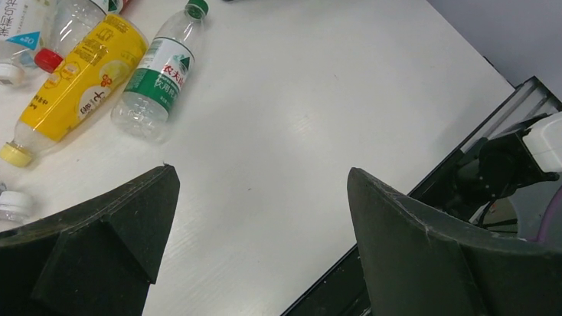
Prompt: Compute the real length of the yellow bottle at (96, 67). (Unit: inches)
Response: around 8.4 inches

